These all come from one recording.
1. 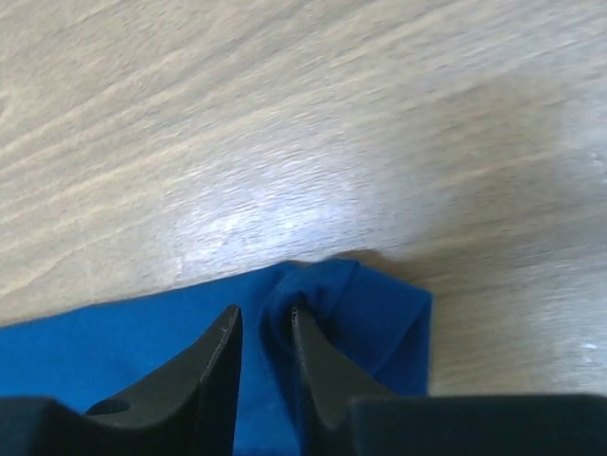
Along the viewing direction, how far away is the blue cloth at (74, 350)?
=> Its depth is about 20.9 cm.
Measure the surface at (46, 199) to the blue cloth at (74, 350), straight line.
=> Best guess: 6.9 cm.
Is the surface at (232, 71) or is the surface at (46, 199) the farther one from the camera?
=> My answer is the surface at (46, 199).
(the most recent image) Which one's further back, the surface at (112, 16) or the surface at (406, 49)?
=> The more distant is the surface at (112, 16).
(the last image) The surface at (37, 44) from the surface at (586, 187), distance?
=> Straight line: 20.6 cm.
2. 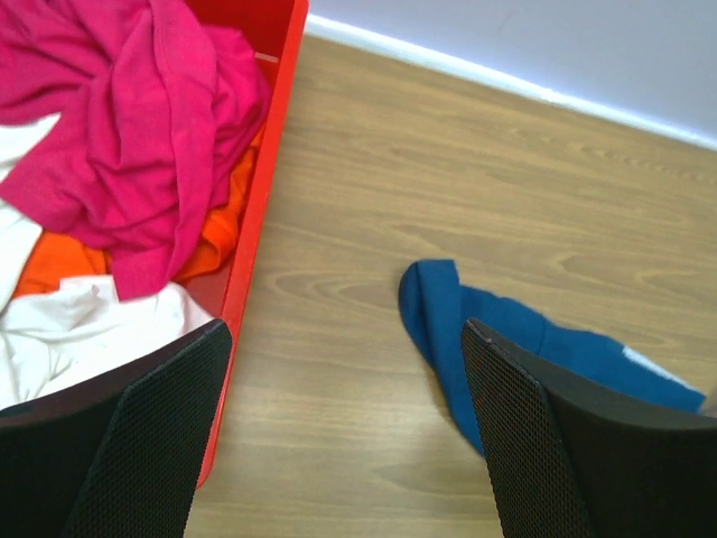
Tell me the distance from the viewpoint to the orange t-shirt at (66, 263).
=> The orange t-shirt at (66, 263) sits about 30.4 cm away.
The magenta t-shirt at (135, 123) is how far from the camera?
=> Roughly 30.3 cm from the viewpoint.
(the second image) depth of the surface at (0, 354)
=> The depth is 27.1 cm.
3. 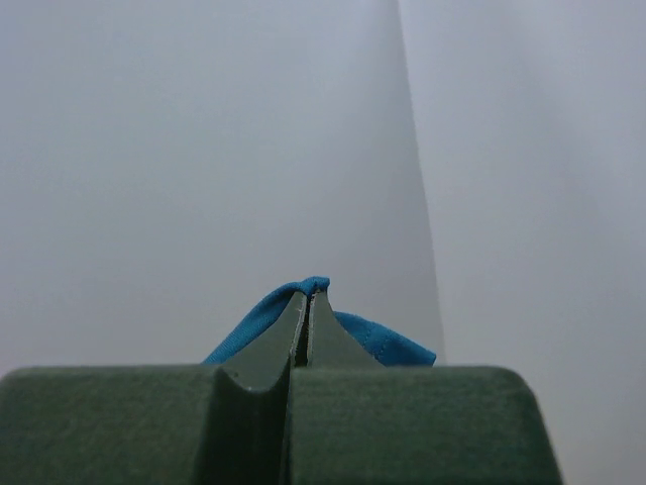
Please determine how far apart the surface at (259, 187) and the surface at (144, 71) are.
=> Around 25.0 cm, point to point.
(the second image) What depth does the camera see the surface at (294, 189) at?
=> Approximately 41.9 cm.
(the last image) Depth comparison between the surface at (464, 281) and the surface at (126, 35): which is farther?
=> The surface at (464, 281) sits farther back.
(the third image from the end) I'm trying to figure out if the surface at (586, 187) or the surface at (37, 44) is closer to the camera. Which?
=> It's the surface at (586, 187).
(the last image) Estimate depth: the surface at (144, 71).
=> It's roughly 60.6 cm from the lens.
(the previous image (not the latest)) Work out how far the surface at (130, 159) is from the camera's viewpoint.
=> The depth is 30.6 cm.
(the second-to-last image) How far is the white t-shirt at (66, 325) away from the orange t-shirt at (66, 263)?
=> I get 4.3 cm.
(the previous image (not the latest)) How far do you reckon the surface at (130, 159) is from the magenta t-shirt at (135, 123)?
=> Around 2.5 cm.
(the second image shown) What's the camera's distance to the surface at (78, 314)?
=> Looks like 29.7 cm.
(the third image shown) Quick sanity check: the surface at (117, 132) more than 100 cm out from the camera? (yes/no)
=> no
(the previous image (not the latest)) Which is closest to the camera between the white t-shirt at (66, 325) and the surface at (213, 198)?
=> The closer one is the white t-shirt at (66, 325).
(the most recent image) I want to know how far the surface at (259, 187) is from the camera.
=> I'd say 69.3 cm.
